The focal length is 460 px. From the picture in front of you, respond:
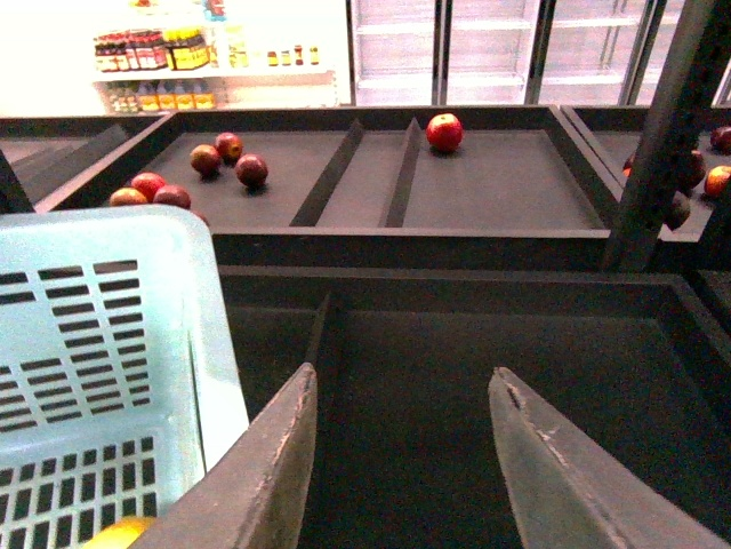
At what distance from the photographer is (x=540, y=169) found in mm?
1070

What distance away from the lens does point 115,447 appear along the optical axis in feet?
1.22

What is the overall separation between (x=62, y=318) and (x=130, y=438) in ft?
0.41

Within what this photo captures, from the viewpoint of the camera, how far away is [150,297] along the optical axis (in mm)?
313

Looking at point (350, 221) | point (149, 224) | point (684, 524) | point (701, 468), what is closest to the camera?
point (684, 524)

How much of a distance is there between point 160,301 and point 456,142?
98.1 cm

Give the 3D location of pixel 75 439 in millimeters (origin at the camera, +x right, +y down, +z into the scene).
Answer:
(-234, 129, 364)

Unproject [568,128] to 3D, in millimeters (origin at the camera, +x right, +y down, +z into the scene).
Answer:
(498, -373, 1112)

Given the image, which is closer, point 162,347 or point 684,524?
point 684,524

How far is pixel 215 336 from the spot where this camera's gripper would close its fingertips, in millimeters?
150

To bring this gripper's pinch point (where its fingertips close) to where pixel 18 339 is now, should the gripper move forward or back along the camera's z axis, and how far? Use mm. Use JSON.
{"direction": "forward", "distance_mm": 204}

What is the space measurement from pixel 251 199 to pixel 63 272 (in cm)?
72.8

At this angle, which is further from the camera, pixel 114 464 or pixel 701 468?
pixel 701 468

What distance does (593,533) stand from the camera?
0.06 m

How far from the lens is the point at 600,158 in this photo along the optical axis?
3.225ft

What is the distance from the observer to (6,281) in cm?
28.3

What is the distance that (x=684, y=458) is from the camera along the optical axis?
52.9cm

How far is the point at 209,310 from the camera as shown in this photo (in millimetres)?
238

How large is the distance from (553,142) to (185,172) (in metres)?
0.95

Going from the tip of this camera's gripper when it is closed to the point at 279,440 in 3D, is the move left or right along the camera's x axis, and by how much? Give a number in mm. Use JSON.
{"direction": "left", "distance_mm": 22}

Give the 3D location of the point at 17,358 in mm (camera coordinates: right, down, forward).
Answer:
(-244, 55, 315)

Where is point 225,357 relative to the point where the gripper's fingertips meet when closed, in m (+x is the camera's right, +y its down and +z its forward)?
(-0.075, 0.014, 0.116)

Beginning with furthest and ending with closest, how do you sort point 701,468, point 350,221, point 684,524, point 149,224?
point 350,221
point 701,468
point 149,224
point 684,524

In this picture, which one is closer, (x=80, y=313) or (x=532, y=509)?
(x=532, y=509)

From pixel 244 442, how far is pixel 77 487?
1.186 feet

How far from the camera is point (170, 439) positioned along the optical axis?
373 mm

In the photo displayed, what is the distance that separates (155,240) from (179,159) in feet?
3.30
